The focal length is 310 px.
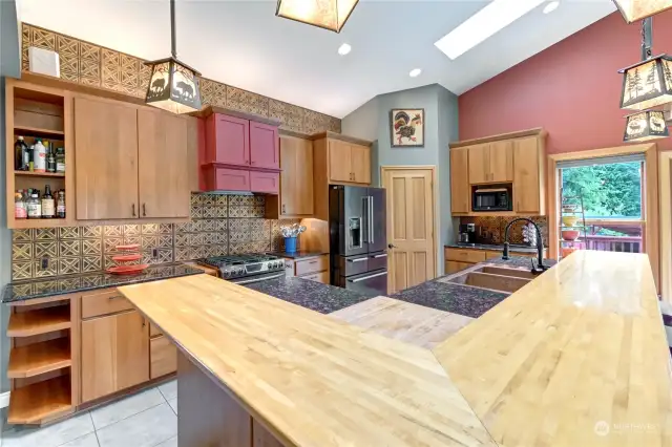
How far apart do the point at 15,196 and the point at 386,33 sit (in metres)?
3.58

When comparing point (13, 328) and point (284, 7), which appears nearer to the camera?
point (284, 7)

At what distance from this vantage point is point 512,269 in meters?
2.45

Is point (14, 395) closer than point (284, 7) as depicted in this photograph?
No

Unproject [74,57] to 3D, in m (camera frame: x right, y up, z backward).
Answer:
(-2.21, 1.41, -2.64)

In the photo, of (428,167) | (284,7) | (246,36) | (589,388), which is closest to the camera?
(589,388)

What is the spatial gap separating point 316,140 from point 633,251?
4.19m

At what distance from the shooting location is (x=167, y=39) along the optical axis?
2.84 m

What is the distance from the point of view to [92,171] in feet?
8.28

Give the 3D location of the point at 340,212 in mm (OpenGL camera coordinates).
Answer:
(59, 137, -3883)

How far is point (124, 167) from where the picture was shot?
2.68 metres

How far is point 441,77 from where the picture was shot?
4391mm

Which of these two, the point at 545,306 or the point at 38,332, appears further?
the point at 38,332

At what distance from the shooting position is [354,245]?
396 centimetres

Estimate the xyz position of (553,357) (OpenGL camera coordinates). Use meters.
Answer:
(0.58, -0.36, -0.83)

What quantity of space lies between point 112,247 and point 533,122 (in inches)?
209

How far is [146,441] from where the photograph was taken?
2016mm

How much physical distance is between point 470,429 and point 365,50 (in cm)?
383

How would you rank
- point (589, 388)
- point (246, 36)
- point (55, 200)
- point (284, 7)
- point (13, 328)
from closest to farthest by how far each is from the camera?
point (589, 388)
point (284, 7)
point (13, 328)
point (55, 200)
point (246, 36)

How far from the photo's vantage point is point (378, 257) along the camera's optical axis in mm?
4258

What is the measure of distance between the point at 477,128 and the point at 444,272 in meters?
2.29

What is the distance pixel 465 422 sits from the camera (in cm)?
57

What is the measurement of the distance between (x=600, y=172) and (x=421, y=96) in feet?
8.30
